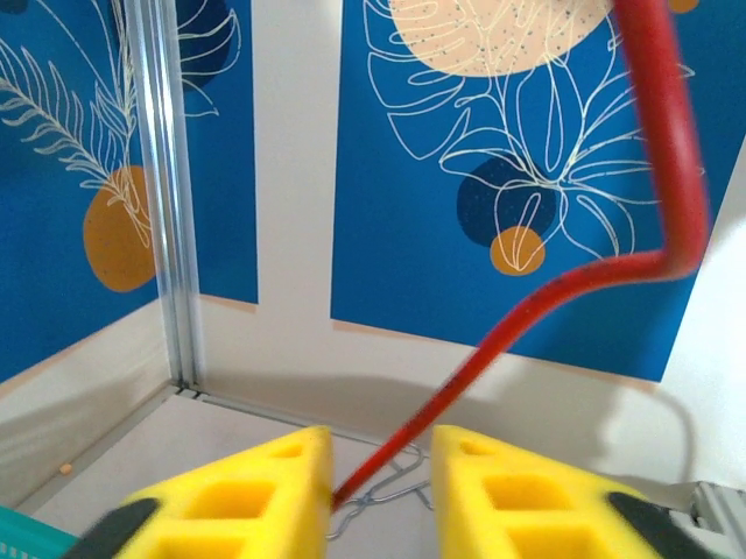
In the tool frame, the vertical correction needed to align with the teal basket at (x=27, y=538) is 24 centimeters down.
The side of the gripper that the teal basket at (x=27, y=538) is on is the left.
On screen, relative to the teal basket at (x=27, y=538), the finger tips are higher.
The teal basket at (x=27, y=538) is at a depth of 33 centimeters.
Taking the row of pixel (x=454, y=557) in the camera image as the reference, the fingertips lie above it.
